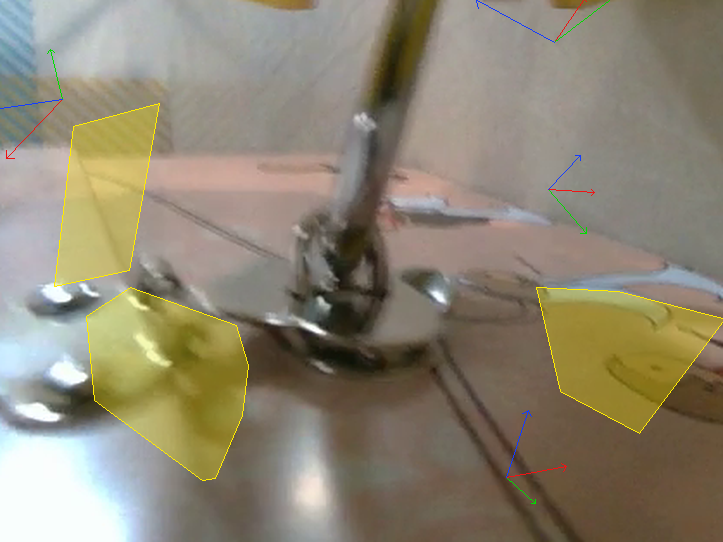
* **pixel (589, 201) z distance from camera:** 10.7cm
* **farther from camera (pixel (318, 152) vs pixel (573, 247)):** pixel (318, 152)
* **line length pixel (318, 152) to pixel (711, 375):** 17.2cm
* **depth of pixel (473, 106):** 13.5cm
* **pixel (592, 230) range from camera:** 10.7cm
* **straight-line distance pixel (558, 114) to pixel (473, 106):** 2.7cm
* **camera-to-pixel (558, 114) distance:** 11.2cm
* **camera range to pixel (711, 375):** 5.9cm
